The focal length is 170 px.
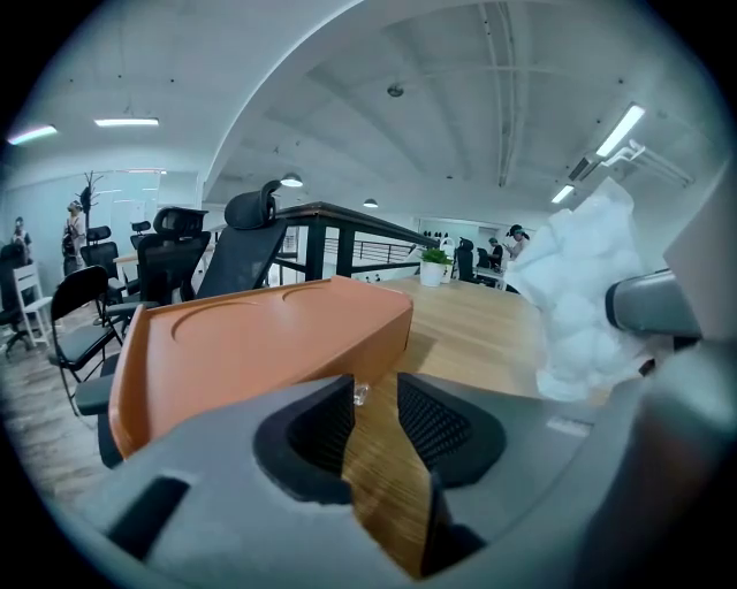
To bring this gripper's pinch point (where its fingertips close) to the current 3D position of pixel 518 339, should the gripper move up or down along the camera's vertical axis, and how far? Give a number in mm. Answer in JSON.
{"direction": "down", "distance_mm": 47}

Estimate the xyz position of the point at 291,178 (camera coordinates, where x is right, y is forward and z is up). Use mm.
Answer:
(-1757, 3230, 2478)

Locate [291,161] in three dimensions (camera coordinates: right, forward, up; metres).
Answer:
(-2.348, 4.137, 3.822)

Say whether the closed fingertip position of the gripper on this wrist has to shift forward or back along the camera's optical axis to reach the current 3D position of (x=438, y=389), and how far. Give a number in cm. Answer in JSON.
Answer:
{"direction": "back", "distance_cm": 3.7}

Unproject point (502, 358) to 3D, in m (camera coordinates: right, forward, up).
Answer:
(0.206, 0.225, -0.106)

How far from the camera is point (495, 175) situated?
12.672ft

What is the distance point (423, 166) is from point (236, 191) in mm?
5904

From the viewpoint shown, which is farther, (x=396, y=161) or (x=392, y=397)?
(x=396, y=161)

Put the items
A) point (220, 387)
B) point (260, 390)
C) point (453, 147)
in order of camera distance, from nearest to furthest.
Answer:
point (220, 387)
point (260, 390)
point (453, 147)

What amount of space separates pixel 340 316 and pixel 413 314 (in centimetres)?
25.1

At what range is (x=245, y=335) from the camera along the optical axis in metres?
0.10

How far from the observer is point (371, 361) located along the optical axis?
0.15 meters

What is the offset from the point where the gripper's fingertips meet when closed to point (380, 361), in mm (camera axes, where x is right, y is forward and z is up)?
(1, 54, -17)

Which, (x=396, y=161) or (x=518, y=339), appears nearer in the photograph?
(x=518, y=339)

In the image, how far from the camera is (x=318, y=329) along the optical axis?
0.13 metres

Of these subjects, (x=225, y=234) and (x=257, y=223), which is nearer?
(x=257, y=223)

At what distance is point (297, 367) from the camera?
0.286 feet

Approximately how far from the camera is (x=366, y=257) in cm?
696.5

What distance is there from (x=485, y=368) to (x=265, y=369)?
0.838 ft

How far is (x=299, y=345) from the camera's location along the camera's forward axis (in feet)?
0.35

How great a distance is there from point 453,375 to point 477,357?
0.07 meters

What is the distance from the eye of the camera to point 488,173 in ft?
12.73

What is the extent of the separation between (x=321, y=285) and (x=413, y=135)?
4785 millimetres

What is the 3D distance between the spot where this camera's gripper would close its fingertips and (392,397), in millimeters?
70

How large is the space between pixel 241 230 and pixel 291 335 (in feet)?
2.33

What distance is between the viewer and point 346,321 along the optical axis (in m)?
0.15

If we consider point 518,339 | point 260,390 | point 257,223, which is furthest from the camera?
point 257,223
